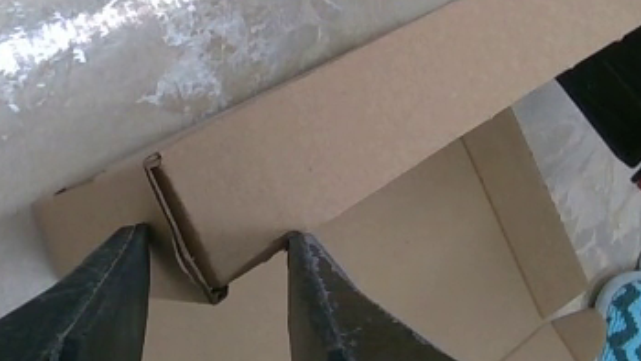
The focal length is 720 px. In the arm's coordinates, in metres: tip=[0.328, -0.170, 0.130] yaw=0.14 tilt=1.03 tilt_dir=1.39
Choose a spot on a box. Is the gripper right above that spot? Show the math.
Box: pixel (392, 154)
Going straight down, the gripper lands at: (215, 242)
Gap right in the picture ≈ 0.037 m
Gap up in the picture ≈ 0.019 m
Picture right, in the arm's axes = (cos(yaw), sin(yaw)) = (cos(0.14), sin(0.14)) = (0.990, 0.140)
Picture up, in the arm's axes = (-sin(yaw), cos(yaw)) = (-0.140, 0.990)
Move = gap right × picture right + gap up × picture up = 0.037 × (0.990, 0.140) + 0.019 × (-0.140, 0.990) = (0.034, 0.024) m
Goal = tip + move = (0.328, -0.170) + (0.034, 0.024) = (0.362, -0.146) m
Distance to move = √(0.034² + 0.024²) = 0.042 m
Lined up (within 0.02 m)? 0.042 ≥ 0.02, so no
